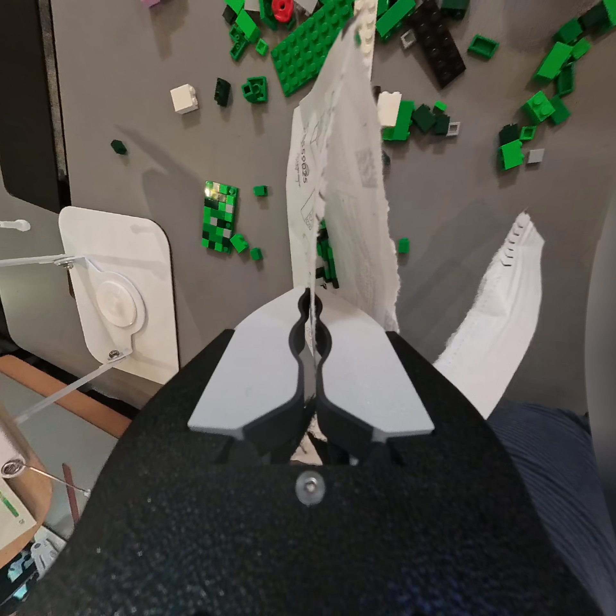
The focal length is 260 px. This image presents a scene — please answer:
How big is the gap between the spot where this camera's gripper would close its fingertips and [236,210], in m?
0.16

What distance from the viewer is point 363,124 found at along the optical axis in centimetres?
7.8

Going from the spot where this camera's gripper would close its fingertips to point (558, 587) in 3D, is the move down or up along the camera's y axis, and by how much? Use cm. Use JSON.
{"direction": "down", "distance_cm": 5.4}

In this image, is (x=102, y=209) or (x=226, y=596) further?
(x=102, y=209)

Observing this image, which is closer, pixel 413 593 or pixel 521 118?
pixel 413 593

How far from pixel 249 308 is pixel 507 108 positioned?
27.0cm

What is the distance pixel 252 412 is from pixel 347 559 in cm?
3.6

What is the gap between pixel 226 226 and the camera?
0.26 metres

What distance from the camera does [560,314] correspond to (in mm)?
205

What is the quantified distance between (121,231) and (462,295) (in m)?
0.37

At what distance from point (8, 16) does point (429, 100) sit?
420mm

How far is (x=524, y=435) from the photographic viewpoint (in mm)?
202

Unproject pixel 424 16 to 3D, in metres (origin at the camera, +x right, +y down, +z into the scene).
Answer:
(0.076, -0.189, 0.168)

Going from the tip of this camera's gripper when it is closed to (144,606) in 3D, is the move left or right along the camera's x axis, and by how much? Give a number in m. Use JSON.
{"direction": "left", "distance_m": 0.024}

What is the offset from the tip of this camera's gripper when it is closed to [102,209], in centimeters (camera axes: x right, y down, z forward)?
(-24.4, -10.7, 16.2)

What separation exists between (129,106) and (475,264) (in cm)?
35.5

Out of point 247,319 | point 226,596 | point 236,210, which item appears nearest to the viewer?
point 226,596

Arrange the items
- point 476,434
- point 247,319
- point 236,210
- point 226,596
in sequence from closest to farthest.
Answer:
point 226,596, point 476,434, point 247,319, point 236,210

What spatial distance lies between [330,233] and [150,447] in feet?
0.34

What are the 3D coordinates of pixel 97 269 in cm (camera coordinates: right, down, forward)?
(-27.2, -5.0, 33.3)

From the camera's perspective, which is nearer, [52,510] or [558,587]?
[558,587]

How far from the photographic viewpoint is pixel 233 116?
0.23m

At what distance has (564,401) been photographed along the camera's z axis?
225mm

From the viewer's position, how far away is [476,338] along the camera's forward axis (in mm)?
132

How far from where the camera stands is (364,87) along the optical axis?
7.7 centimetres

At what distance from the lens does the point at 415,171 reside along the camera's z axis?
0.20 meters

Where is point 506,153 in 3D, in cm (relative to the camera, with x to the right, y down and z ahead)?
(13.7, -10.6, 17.7)
